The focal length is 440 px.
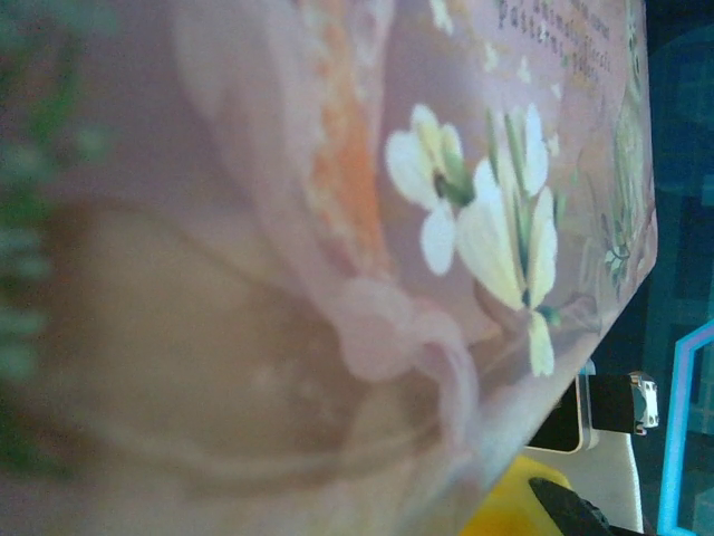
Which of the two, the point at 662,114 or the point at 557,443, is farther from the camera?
the point at 662,114

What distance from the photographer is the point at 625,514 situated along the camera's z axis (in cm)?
17.0

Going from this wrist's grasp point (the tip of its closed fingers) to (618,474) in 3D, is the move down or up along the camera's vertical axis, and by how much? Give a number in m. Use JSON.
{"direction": "down", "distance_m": 0.050}

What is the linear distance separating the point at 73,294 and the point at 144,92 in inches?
0.72

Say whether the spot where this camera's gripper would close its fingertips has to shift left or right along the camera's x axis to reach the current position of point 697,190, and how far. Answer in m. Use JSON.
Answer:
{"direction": "right", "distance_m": 0.383}

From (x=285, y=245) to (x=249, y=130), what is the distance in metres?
0.012

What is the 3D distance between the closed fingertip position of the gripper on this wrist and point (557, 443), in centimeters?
12.8

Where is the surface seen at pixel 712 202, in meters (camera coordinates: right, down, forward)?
(0.396, -0.072, 0.479)

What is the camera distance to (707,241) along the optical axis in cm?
48.4

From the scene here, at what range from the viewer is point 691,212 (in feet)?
1.606

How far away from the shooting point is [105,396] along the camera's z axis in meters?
0.035

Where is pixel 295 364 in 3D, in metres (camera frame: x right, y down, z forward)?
(-0.006, 0.010, 0.046)

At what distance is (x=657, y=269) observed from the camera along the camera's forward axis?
511 mm

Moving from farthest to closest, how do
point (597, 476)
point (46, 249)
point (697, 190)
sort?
point (697, 190) → point (597, 476) → point (46, 249)

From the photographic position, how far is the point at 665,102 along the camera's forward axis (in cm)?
49.1

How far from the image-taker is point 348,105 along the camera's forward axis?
0.051 meters

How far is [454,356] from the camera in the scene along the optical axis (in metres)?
0.060

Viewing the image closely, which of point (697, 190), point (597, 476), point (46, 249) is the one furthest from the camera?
point (697, 190)

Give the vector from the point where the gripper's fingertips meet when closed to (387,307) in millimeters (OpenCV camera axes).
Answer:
(3, -29, -40)

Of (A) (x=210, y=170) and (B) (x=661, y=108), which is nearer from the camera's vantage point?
(A) (x=210, y=170)

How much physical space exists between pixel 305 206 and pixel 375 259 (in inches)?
0.45

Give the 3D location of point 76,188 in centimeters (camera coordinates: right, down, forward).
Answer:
(-2.3, -0.6, 3.5)

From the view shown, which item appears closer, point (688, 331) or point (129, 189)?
point (129, 189)

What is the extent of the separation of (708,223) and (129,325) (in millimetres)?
611

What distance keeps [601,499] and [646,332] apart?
0.432 metres

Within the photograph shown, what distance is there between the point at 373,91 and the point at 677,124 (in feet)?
1.913

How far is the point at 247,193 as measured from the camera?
0.140ft
